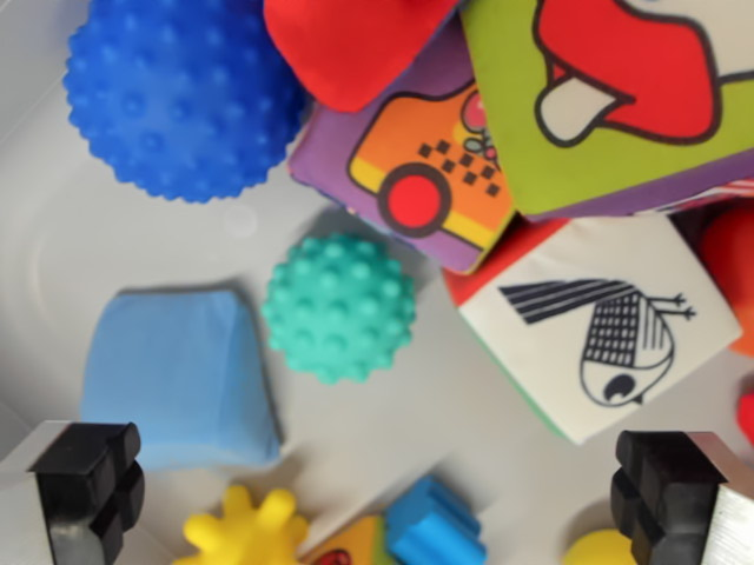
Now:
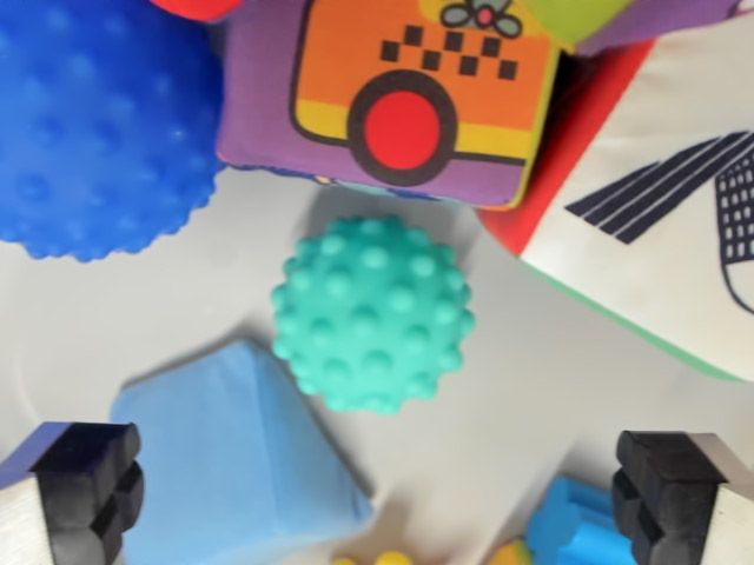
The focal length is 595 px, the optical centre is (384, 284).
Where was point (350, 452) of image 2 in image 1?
[278, 405]
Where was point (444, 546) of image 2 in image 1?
[322, 501]
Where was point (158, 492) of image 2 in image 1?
[126, 382]
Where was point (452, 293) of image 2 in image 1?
[404, 314]
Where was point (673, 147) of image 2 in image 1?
[576, 275]
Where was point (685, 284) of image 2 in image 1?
[554, 363]
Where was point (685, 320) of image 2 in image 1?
[546, 387]
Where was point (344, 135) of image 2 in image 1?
[376, 190]
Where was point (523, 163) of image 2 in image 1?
[482, 250]
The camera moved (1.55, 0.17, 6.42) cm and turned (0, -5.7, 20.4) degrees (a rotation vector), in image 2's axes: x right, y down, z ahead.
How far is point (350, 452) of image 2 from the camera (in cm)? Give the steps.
In image 1: (278, 405)
Lens distortion: small
Without the rotation = (278, 405) rotated by (0, 5.7, -20.4) degrees = (385, 423)
Shift in x = 385 − 350 = 35 px
Pixels from centre = 385 − 384 = 1 px
Depth = (focal length × move right − pixels from centre × move ahead) ÷ shift = (595 × 1.55 − 1 × 6.42) ÷ 35 = (922.25 − 6.42) ÷ 35 = 915.83 ÷ 35 = 26.2 cm
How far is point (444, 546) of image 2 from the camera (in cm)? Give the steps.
In image 1: (322, 501)
Lens distortion: small
Without the rotation = (322, 501) rotated by (0, 5.7, -20.4) degrees = (460, 499)
Shift in y = 499 − 546 = -47 px
Pixels from centre = 499 − 284 = 215 px
Depth = (focal length × move down − pixels from centre × move ahead) ÷ shift = (595 × 0.17 − 215 × 6.42) ÷ (-47) = (101.15 − 1380.3) ÷ (-47) = -1279.15 ÷ (-47) = 27.2 cm
